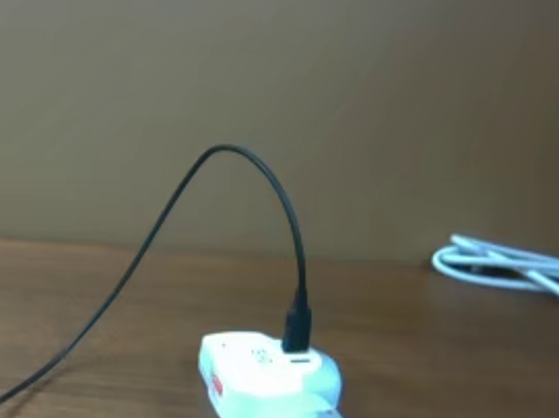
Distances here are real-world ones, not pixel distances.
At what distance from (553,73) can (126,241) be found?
40.2 cm

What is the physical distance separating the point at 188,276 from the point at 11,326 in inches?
6.88

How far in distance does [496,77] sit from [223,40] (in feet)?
0.78

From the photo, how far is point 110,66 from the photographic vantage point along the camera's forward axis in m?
0.57

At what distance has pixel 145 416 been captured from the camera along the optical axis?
0.40m

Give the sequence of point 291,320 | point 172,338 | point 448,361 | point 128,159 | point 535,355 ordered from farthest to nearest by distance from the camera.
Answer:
point 128,159 → point 535,355 → point 448,361 → point 172,338 → point 291,320

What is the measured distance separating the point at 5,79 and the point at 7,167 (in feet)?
0.26

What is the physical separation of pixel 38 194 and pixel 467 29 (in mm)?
398

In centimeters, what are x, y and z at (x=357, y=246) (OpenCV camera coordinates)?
(7.2, 3.7, 68.0)

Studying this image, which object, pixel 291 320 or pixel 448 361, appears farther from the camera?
pixel 448 361

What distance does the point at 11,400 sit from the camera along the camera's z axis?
0.38 meters

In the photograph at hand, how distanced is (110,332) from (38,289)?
87 mm

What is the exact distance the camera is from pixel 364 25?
60.4 centimetres

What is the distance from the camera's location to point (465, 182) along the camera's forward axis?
0.68m

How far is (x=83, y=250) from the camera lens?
603mm

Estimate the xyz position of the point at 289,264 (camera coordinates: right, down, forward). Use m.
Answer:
(0.007, 0.053, 0.649)

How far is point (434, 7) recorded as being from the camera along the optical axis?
2.003ft

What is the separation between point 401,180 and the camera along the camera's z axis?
26.09 inches

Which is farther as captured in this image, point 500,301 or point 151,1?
point 500,301

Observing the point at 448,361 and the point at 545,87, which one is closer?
the point at 448,361

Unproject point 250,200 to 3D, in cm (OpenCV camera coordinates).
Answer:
(-2.9, -0.7, 64.1)

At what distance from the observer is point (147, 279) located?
22.49 inches

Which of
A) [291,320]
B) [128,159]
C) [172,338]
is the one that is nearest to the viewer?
[291,320]
